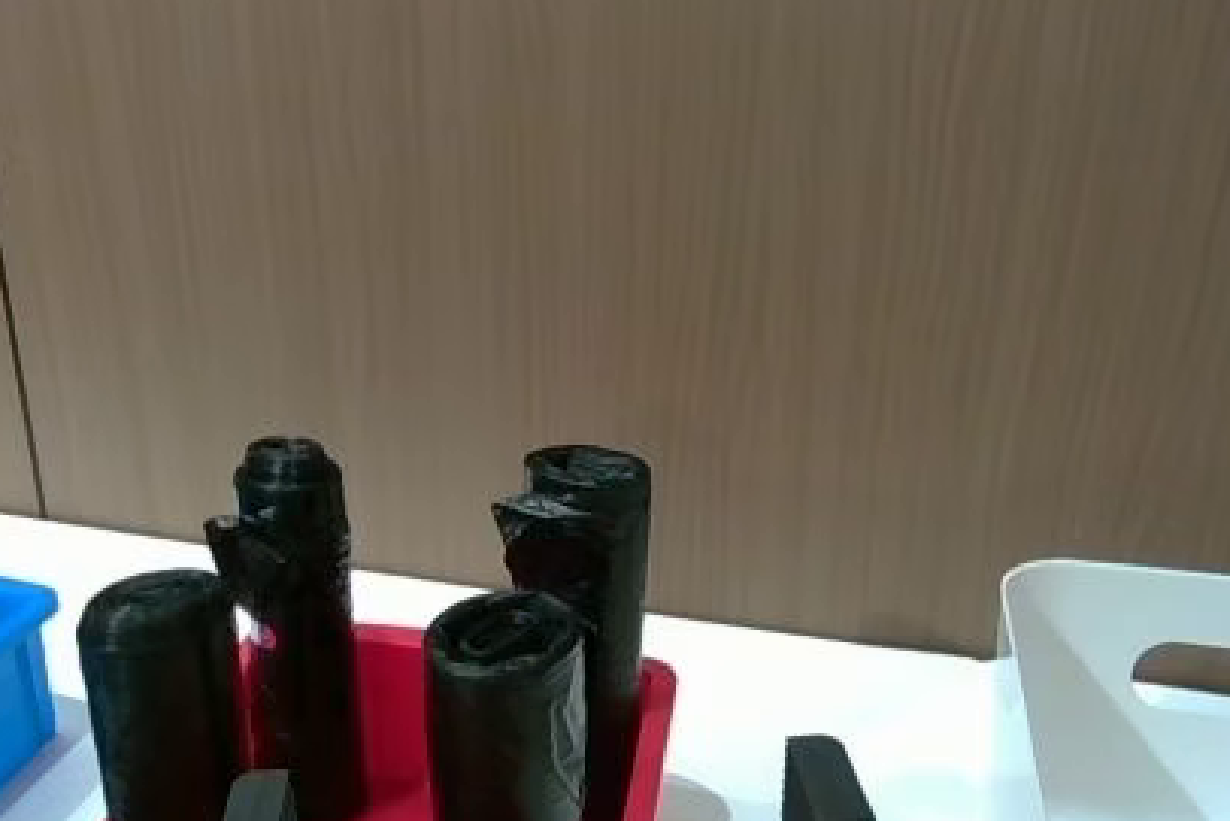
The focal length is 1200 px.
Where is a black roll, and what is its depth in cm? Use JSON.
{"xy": [501, 652], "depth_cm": 31.8}
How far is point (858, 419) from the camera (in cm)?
58.0
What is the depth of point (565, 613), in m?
0.334
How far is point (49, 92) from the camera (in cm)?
65.5
